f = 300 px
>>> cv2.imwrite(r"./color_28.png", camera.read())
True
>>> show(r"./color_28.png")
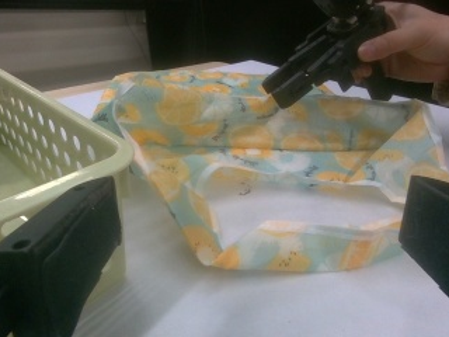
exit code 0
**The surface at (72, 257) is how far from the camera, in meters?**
It's roughly 0.067 meters from the lens.

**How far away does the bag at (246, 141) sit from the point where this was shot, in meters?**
The depth is 0.317 meters.

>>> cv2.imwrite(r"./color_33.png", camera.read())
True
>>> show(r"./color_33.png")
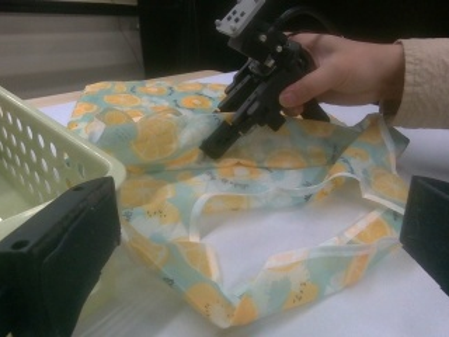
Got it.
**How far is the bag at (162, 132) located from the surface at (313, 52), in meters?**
About 0.163 meters apart.

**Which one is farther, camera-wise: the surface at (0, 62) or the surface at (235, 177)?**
The more distant is the surface at (0, 62).

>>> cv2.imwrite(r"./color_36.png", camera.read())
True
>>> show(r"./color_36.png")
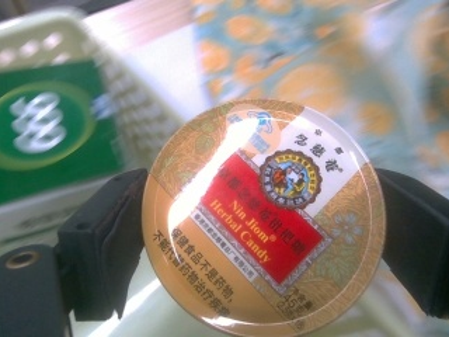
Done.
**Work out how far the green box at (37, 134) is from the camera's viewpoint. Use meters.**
Depth: 0.156 meters.

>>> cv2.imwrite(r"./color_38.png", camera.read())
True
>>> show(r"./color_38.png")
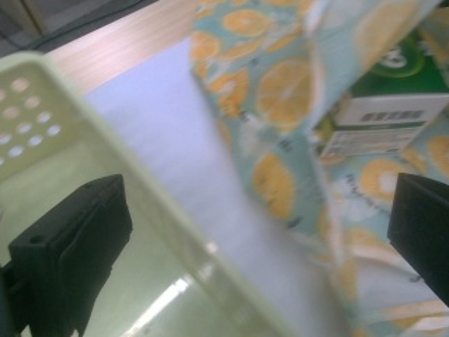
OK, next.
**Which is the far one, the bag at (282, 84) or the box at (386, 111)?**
The bag is deeper.

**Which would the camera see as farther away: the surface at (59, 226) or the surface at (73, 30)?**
The surface at (73, 30) is deeper.

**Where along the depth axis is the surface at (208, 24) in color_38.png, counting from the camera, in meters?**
Roughly 0.331 meters from the viewpoint.

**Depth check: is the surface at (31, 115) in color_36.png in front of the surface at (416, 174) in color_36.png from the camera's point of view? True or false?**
true

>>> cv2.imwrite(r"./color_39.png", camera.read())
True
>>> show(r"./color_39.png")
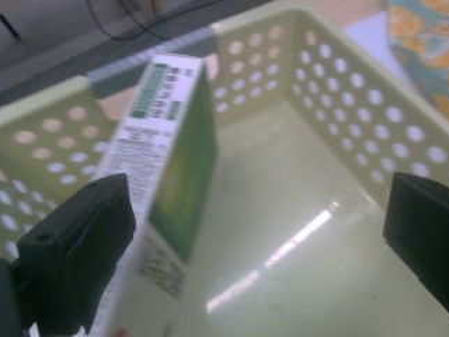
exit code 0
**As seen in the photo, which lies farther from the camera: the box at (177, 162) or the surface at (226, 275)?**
It's the surface at (226, 275).

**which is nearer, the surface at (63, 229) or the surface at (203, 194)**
The surface at (63, 229) sits closer.

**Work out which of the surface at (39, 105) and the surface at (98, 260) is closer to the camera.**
I'd say the surface at (98, 260).

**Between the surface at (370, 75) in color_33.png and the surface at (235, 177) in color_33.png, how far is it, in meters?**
I'd say 0.162 meters.

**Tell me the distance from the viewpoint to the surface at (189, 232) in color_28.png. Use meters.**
Somewhere near 0.187 meters.

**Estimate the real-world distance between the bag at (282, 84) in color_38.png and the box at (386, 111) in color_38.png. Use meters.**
That's roughly 0.094 meters.

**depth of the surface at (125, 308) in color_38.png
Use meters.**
Roughly 0.198 meters.

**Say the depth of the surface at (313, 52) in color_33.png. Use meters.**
Looks like 0.290 meters.

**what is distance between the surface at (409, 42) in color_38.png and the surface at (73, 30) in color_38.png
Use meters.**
Looks like 1.420 meters.

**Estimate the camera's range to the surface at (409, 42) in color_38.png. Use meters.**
Around 0.219 meters.

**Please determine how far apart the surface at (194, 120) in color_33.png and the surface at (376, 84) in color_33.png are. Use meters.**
approx 0.180 meters

